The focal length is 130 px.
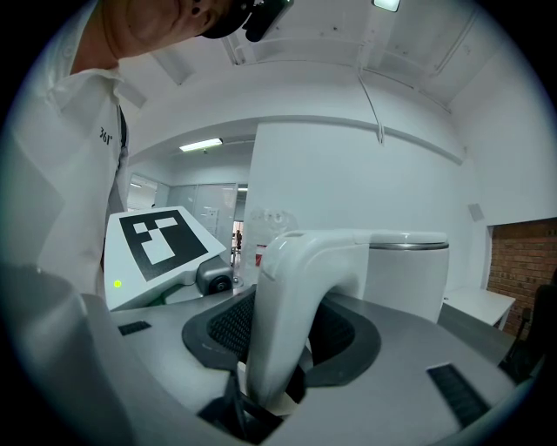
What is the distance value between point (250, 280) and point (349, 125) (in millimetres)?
1301

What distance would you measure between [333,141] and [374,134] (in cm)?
38.8

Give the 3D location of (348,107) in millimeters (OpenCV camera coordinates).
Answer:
(576, -965, 832)

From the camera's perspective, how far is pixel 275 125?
0.946m

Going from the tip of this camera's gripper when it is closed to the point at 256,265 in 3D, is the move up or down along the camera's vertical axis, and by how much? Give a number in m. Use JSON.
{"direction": "down", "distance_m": 0.139}

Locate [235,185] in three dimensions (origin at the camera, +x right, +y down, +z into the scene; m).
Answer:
(-1.134, -0.913, 3.145)

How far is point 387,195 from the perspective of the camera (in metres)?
0.774

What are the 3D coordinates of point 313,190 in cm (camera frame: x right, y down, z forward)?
(22.2, -20.8, 85.1)

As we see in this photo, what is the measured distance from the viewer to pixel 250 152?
2.916m

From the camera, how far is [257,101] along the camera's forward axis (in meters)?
0.962

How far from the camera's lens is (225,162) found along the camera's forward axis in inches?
120.66

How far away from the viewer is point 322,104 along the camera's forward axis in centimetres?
86.5

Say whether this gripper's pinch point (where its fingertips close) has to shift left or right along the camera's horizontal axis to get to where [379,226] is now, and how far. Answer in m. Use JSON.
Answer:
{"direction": "right", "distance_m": 0.680}

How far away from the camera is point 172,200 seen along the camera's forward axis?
343.9 centimetres

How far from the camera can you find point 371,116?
0.796 m

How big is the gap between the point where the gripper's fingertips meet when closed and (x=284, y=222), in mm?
476

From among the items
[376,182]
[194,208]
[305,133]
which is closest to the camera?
[376,182]

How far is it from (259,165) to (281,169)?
0.171m

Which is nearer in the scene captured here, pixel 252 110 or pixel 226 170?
pixel 252 110

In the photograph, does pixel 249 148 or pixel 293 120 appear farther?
pixel 249 148

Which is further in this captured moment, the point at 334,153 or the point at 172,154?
the point at 172,154

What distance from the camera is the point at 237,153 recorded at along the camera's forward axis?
2977mm

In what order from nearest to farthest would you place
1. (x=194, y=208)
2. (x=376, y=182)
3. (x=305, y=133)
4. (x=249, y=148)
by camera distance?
(x=376, y=182), (x=305, y=133), (x=249, y=148), (x=194, y=208)

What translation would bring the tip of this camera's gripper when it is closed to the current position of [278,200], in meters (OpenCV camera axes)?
(-0.010, -0.192, 0.771)

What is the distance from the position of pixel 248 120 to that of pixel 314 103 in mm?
591

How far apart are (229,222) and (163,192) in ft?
8.540

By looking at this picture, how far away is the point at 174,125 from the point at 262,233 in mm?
1830
